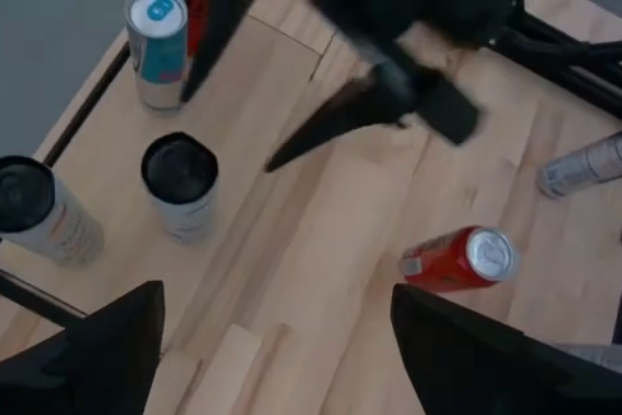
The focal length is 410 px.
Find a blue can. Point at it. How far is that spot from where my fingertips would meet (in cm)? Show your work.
Where the fingertips would meet: at (290, 306), depth ≈ 11.0 cm
Blue can: at (151, 31), depth ≈ 34.5 cm
Forward = object depth - fingertip depth = 34.5 - 11.0 = 23.5 cm
Right of the fingertips ≈ -9.4 cm
Down from the fingertips ≈ -19.0 cm
Total distance = √(forward² + right² + down²) = √(23.5² + (-9.4)² + (-19.0)²) = 31.6 cm
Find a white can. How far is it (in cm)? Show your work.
Position in the image: (26, 206)
Opposite edges: (22, 246), (56, 177)
Size in pixels = √((56 - 22)² + (246 - 177)²) = 77 px
Physical size ≈ 5.5 cm
Distance from the camera = focal length × physical size / size in pixels = 410 × 5.5 / 77 = 29.3 cm
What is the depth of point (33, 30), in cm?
138.6
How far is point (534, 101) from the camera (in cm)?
61.8
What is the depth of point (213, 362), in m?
0.460
